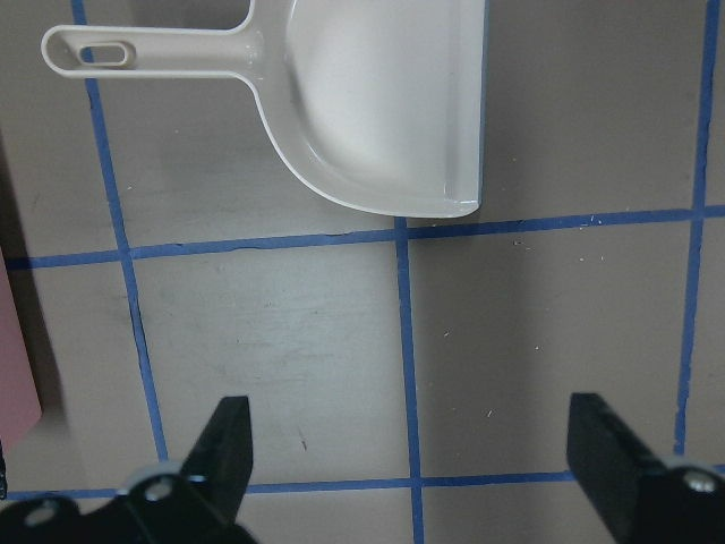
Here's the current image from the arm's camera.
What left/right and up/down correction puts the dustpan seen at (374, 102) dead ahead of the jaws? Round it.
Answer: Move 0.02 metres to the left and 0.11 metres up.
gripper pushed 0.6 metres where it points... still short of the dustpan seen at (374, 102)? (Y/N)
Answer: N
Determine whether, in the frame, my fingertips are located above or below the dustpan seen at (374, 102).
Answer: The fingertips appear below the dustpan seen at (374, 102) in the frame.
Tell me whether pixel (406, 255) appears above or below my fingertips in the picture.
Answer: In the picture, pixel (406, 255) is above the fingertips.
